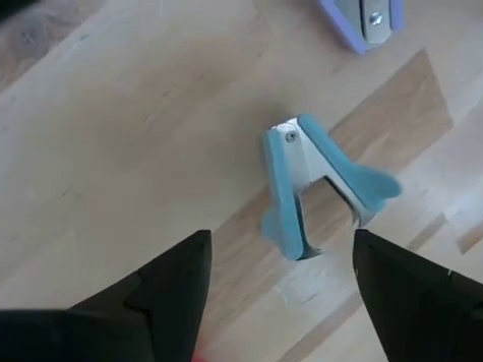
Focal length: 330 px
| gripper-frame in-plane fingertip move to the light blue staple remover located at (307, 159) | 0.011 m right, then 0.021 m up |
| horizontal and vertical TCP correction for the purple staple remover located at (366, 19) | 0.031 m right, then 0.072 m up |
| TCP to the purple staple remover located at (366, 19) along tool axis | 0.039 m |
